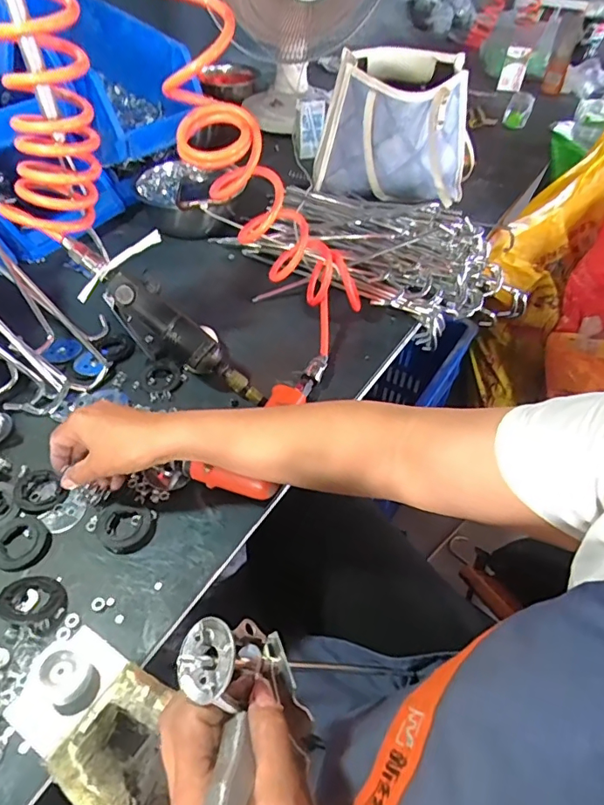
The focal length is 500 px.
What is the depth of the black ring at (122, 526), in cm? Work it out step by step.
Opposite edges: (95, 529), (156, 529)
True size ~ 5.6 cm
Size in the image = 156 - 95 = 61 px
Depth = focal length * true size / size in the image = 500 * 5.6 / 61 = 45.9 cm
